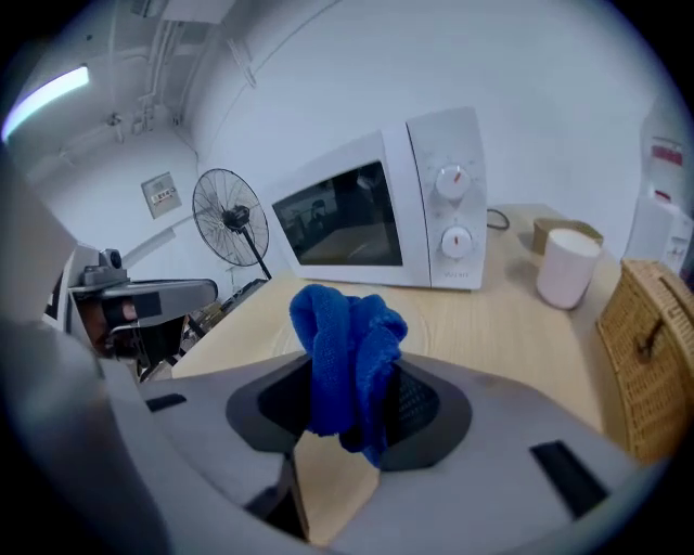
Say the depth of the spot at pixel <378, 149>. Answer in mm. 180 mm
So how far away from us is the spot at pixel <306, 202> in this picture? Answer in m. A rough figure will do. 0.29 m
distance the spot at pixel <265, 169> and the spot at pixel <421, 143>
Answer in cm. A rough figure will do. 154 cm
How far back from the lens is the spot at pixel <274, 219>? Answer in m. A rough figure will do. 0.37 m
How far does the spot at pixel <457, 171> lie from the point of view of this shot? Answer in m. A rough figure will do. 0.14 m
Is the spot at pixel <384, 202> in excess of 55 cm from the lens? No
